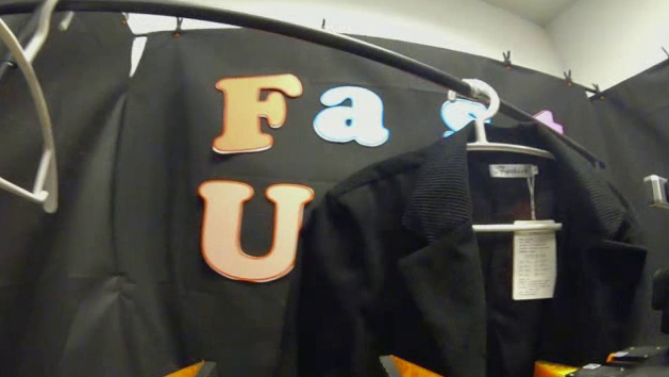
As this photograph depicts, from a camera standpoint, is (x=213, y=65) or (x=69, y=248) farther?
(x=213, y=65)

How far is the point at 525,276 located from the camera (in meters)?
0.294

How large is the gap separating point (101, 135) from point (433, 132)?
3.402 feet

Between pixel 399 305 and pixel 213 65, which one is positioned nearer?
pixel 399 305

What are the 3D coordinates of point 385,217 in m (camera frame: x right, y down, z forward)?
(0.052, 0.033, 0.338)

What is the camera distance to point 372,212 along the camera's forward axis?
13.49 inches

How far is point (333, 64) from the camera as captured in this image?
1118 millimetres

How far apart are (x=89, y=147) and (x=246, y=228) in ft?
1.759

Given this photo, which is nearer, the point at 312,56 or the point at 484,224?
the point at 484,224

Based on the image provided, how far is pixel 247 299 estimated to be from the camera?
0.869 metres

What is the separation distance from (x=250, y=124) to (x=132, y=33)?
0.676 m

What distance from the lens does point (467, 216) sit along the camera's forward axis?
0.958 ft

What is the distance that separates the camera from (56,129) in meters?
0.619

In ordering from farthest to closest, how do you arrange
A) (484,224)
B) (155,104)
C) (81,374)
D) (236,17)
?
(155,104), (81,374), (484,224), (236,17)

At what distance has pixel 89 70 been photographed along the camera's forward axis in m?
0.754

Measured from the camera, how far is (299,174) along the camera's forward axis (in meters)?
0.972

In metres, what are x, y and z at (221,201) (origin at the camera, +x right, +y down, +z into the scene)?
(-0.317, 0.041, 0.921)

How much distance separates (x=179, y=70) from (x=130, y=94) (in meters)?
0.200

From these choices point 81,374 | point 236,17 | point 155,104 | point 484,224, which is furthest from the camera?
point 155,104

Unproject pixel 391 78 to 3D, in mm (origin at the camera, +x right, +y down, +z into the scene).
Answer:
(205, -433, 1116)

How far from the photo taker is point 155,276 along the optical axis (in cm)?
87.4

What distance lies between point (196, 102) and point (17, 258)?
2.494 feet

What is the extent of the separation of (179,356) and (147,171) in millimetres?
661
